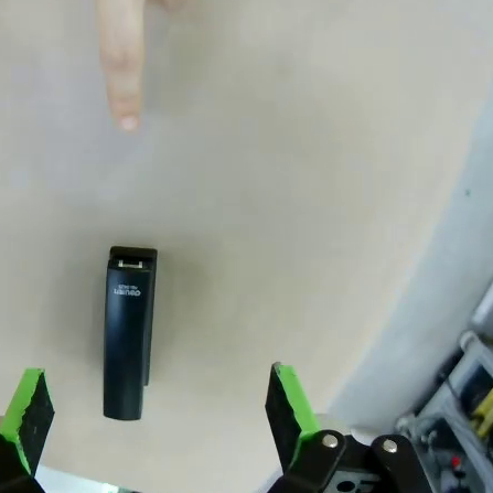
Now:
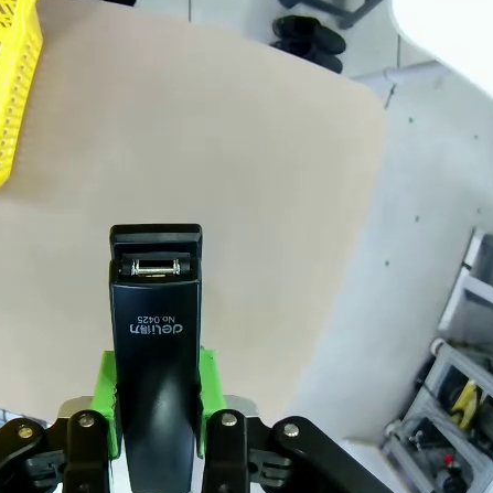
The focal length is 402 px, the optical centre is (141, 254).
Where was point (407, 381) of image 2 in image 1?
[428, 373]
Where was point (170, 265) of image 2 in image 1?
moved
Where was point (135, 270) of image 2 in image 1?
moved
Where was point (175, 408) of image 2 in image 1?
moved
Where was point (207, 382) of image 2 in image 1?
on the gripper
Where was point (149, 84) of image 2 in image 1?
out of view
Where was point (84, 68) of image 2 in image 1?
out of view
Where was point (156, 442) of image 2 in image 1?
moved
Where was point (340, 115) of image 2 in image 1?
out of view
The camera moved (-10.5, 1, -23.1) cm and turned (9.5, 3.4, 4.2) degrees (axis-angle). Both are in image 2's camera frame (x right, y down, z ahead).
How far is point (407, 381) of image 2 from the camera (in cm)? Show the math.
Same point in image 1: (428, 373)
Lens distortion: too large to triangulate
Depth by eye ≈ 129.4 cm
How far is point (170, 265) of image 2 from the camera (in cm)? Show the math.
Same point in image 1: it moved, so can't triangulate
Depth by eye ≈ 11.6 cm
